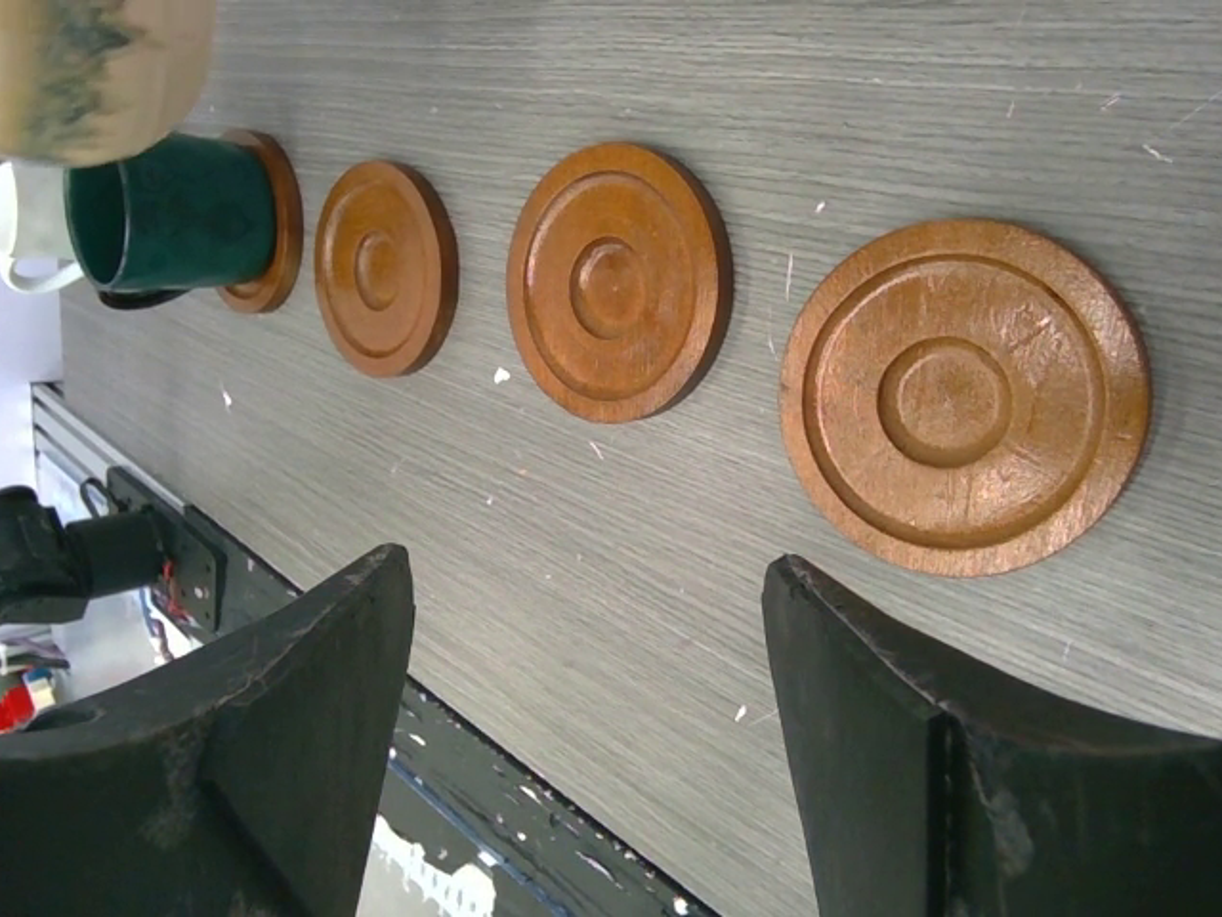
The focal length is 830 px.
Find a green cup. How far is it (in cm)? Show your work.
Position in the image: (170, 209)
Edge pixels: (74, 242), (272, 192)
Span in pixels = sqrt((272 - 74)^2 + (242 - 192)^2) = 204 px
True span: about 11.9 cm
Distance from the camera = focal length * true span / span in pixels = 830 * 11.9 / 204 = 48.4 cm
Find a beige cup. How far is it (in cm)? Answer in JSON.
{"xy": [54, 81], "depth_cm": 23.4}
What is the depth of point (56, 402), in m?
0.802
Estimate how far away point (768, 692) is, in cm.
32.3
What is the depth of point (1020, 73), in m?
0.234
